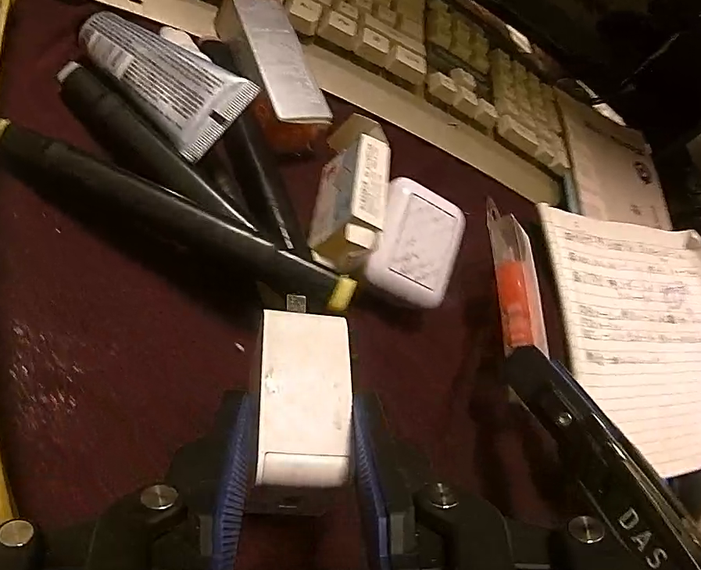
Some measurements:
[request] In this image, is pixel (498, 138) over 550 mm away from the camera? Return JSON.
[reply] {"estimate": false}
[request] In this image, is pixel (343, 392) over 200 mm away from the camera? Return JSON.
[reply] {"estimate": false}
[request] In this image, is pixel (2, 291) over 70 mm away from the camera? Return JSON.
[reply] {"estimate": true}
